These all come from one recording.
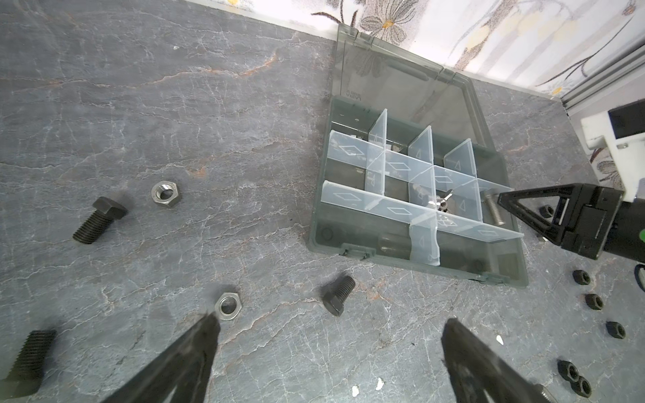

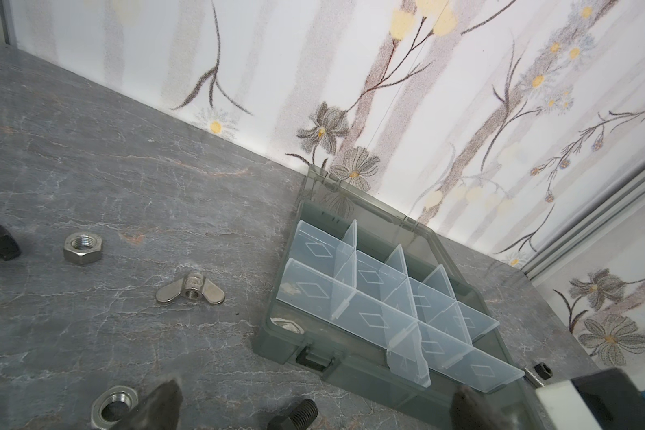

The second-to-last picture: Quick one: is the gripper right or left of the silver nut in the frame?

right

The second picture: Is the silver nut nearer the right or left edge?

left

